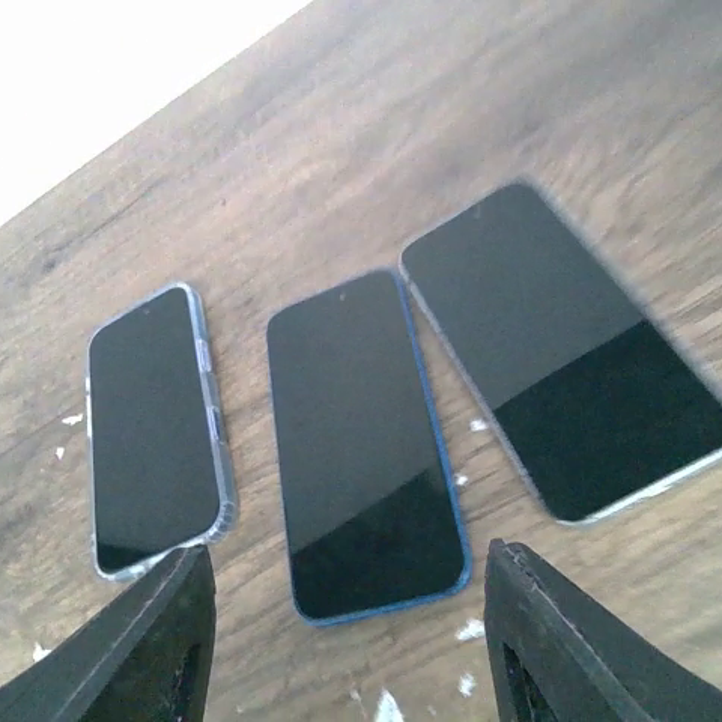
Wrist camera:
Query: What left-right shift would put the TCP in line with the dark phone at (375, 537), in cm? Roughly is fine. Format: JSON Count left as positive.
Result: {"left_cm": -1}
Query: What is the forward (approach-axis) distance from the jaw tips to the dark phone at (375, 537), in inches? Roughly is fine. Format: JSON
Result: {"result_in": 4}
